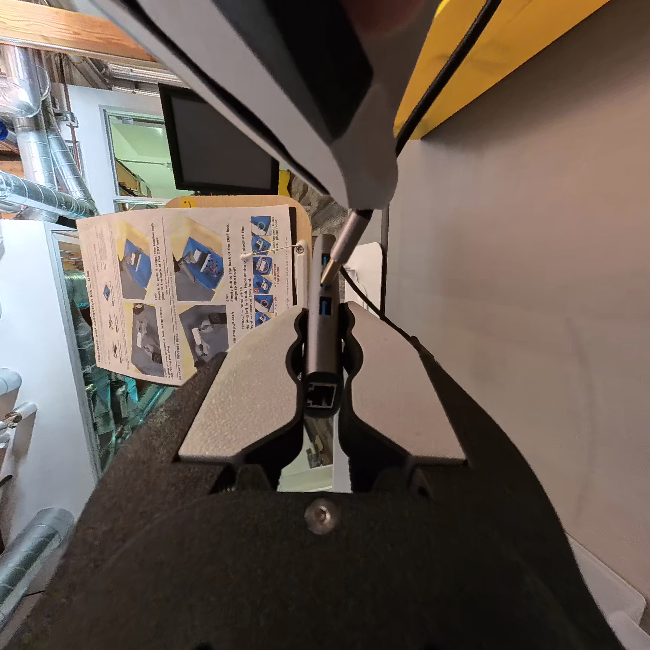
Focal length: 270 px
The spot at pixel <520, 297> — depth?
Answer:
224 mm
Quick one: depth of the spot at pixel <631, 278>?
Answer:
159 mm
Distance of the spot at pixel <45, 269> from the lens?
Answer:
2162 mm
Determine whether the spot at pixel <27, 376> or the spot at pixel <76, 117> is closer to the camera.
Answer:
The spot at pixel <27, 376>
How far does the spot at pixel <174, 445> lie from the point of view of this shot?
Answer:
65 mm
How far apart, point to point, are the spot at pixel <45, 269> and the spot at pixel <520, 297>?
Answer:
3096 mm
